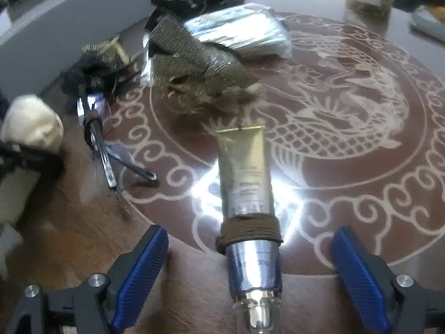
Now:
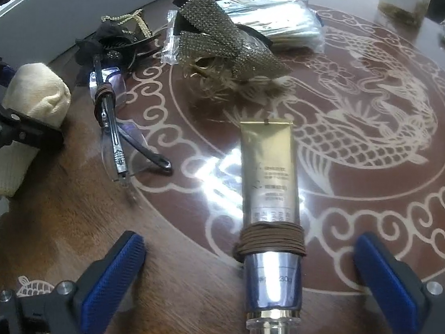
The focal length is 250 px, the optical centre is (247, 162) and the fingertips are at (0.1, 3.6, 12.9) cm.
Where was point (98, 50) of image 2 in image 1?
[82, 80]
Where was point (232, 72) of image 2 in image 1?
[205, 87]
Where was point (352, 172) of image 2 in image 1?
[325, 163]
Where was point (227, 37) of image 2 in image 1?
[194, 56]
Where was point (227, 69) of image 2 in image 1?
[200, 84]
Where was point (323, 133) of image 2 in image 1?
[294, 131]
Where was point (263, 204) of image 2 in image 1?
[238, 200]
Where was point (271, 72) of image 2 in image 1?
[241, 82]
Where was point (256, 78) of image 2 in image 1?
[229, 89]
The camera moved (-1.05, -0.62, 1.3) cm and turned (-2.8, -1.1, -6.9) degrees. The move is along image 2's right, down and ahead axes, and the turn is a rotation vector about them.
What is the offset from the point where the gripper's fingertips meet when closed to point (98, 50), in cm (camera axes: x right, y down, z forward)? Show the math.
Same point in image 1: (82, 80)
Lens distortion: too large to triangulate
Estimated depth ≈ 18.3 cm
Right of the camera ≈ -13.6 cm
Down from the camera ≈ -10.2 cm
Offset = (right, down, depth) - fingertips = (-13.6, -10.2, 18.3) - (0.1, 3.6, 12.9) = (-13.7, -13.8, 5.4) cm
If I closed now, would that point be between the fingertips? no
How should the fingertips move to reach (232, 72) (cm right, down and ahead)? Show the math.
Same point in image 1: (205, 87)
Lens distortion: small
Corrected for the turn = (205, 87) rotated by (2.8, 1.1, 6.9) degrees = (219, 69)
Shift in x = 219 - 232 = -13 px
Pixels from centre = 219 - 247 = -28 px
Depth = (focal length × move right - pixels from centre × move ahead) / shift = (250 × (-1.05) - (-28) × 1.3) / (-13) = (-262.5 - (-36.4)) / (-13) = -226.1 / (-13) = 17.4 cm
Right of the camera ≈ -1.1 cm
Down from the camera ≈ -6.6 cm
Offset = (right, down, depth) - fingertips = (-1.1, -6.6, 17.4) - (0.1, 3.6, 12.9) = (-1.2, -10.2, 4.5) cm
If I closed now, would that point be between the fingertips? no
